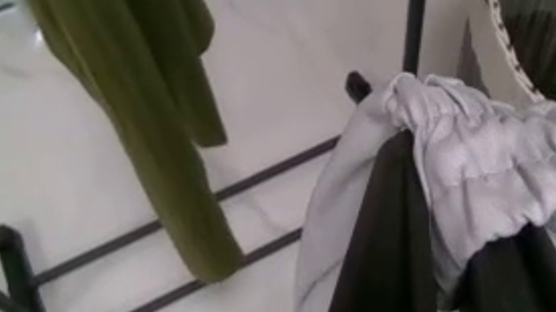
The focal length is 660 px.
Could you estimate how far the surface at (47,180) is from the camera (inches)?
51.9 inches
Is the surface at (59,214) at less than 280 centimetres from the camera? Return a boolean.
True
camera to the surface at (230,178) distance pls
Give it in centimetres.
127.7 centimetres
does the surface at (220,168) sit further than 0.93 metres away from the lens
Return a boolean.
True
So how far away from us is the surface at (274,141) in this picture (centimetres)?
130.8 centimetres
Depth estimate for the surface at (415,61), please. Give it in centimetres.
101.6 centimetres
